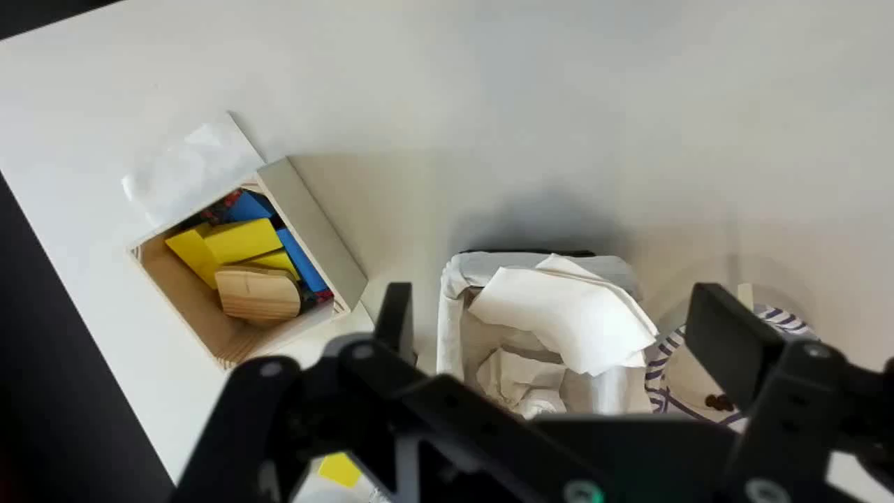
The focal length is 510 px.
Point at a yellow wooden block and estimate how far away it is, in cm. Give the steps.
Position in the image: (240, 239)
Opposite edges: (209, 249), (273, 230)
Size in pixels = √((273 − 209)² + (249 − 230)²) = 67 px
Actual size ≈ 5.8 cm
Distance from the camera = focal length × actual size ÷ size in pixels = 510 × 5.8 ÷ 67 = 44.1 cm
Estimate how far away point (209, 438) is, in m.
0.088
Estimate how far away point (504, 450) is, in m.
0.079
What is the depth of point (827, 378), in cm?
10.5
